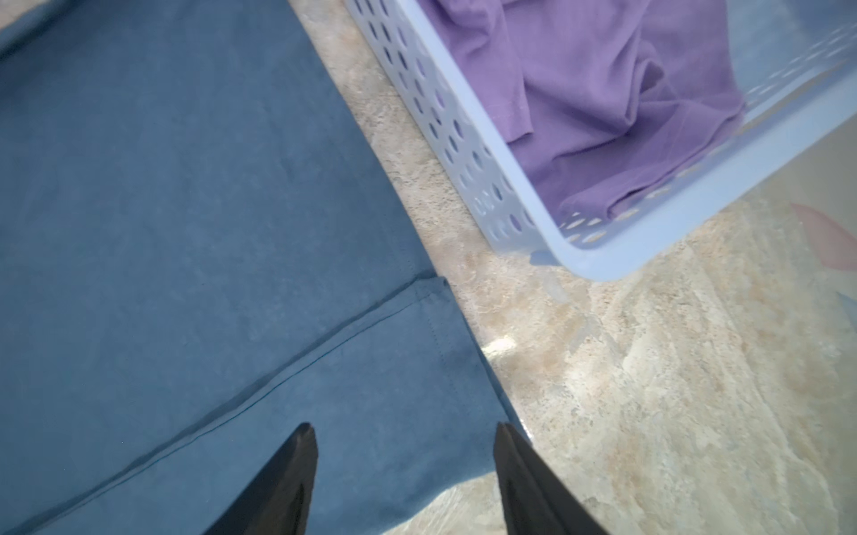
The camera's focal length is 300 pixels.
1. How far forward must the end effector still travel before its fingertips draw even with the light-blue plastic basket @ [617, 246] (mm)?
About 27 mm.
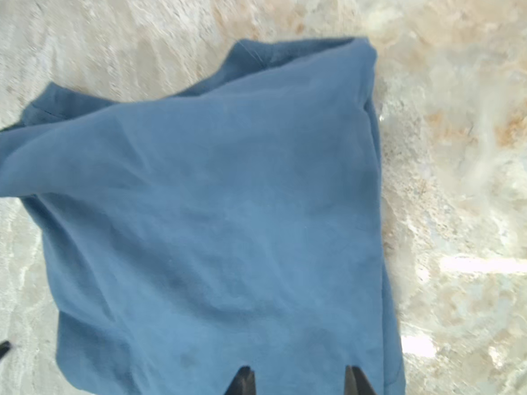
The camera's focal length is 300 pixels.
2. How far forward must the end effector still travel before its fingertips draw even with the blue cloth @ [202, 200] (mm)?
About 93 mm.
